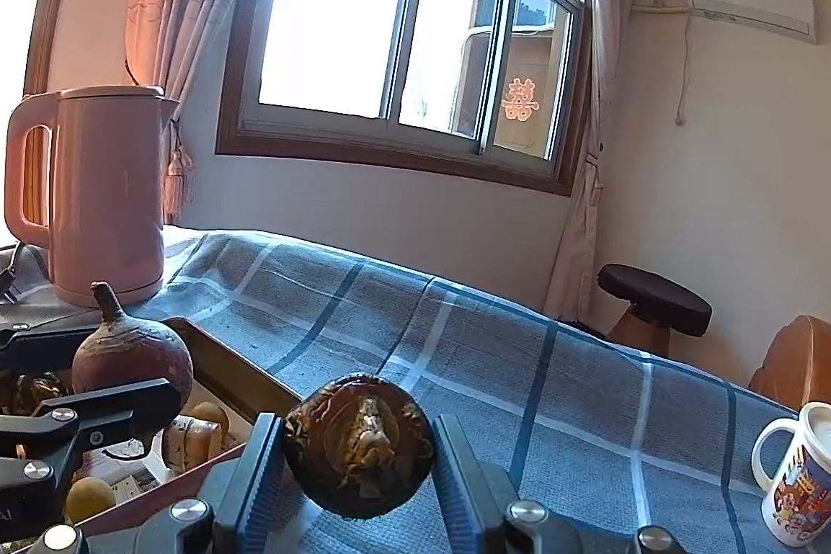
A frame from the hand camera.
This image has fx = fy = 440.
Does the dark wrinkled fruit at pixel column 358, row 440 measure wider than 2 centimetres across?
Yes.
